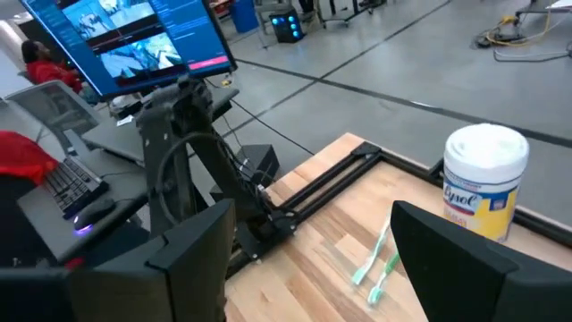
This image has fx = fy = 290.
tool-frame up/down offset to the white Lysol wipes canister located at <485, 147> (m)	down 0.072
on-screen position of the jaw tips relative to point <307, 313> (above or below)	above
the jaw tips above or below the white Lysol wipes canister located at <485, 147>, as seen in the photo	below
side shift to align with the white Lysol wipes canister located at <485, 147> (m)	right 0.282
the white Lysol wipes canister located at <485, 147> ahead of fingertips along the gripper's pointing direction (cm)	31.1
